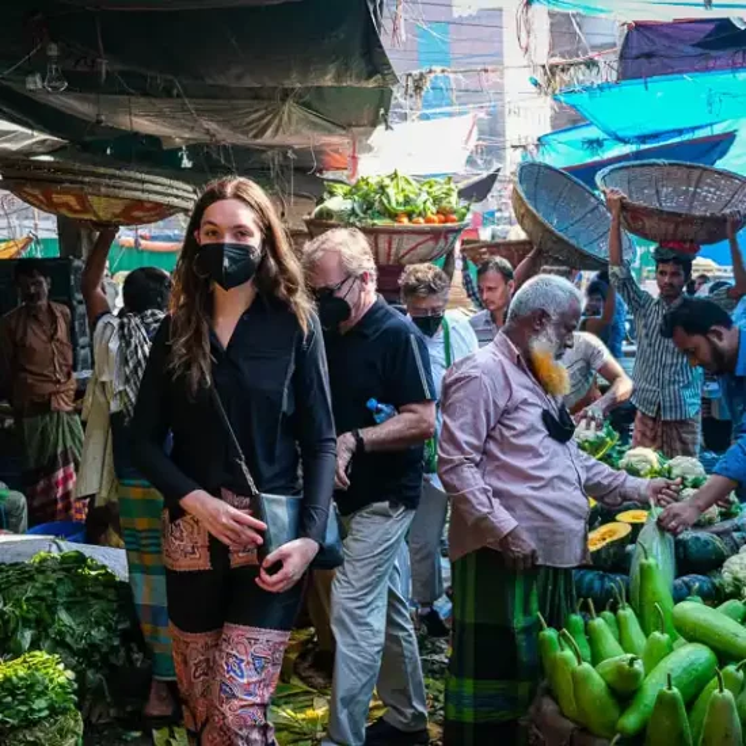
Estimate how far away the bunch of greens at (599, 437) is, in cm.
659.0
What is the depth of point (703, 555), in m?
5.12
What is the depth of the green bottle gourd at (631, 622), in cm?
399.2
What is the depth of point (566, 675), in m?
3.67
